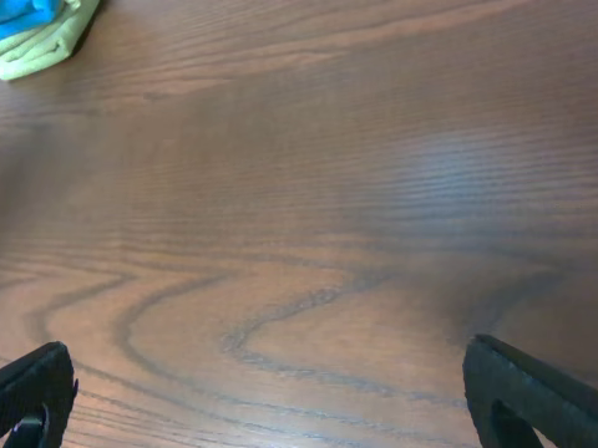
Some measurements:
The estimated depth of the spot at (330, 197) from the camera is 27.3 centimeters.
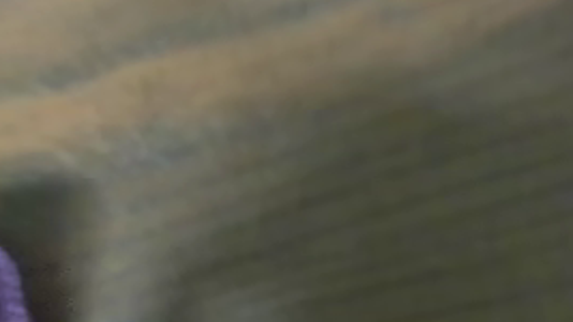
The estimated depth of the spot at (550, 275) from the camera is 11.4 centimeters.
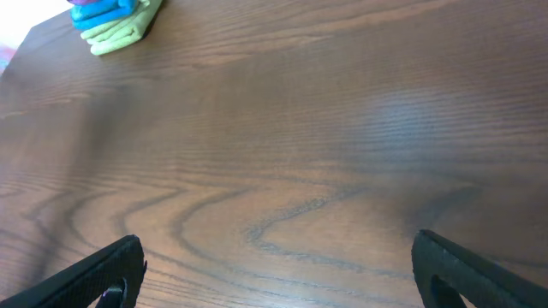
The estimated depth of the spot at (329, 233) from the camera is 23.0 centimeters.
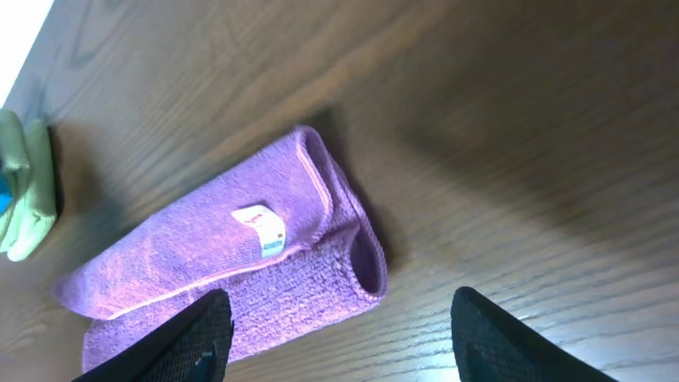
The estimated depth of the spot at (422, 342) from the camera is 16.6 centimeters.
